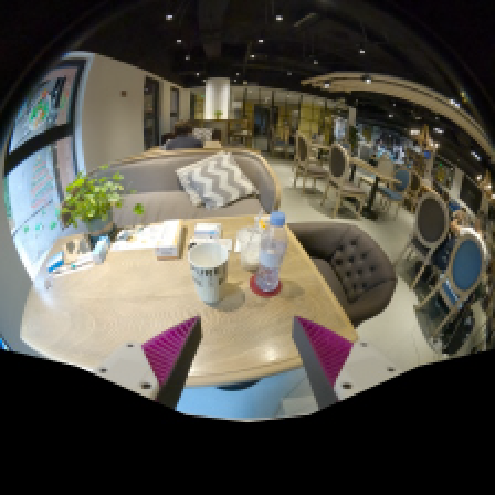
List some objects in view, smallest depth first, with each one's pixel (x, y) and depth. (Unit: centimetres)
- clear plastic water bottle: [275, 239], 41.0 cm
- white paper cup: [208, 264], 46.2 cm
- small white box: [169, 246], 55.6 cm
- small white box: [202, 230], 68.1 cm
- grey tufted armchair: [359, 272], 81.9 cm
- chevron pillow: [217, 184], 132.5 cm
- chevron pillow: [182, 173], 139.9 cm
- grey sofa: [151, 175], 141.5 cm
- round back chair: [339, 160], 208.0 cm
- round back chair: [403, 177], 236.8 cm
- round back chair: [301, 142], 267.0 cm
- chevron pillow: [202, 133], 330.1 cm

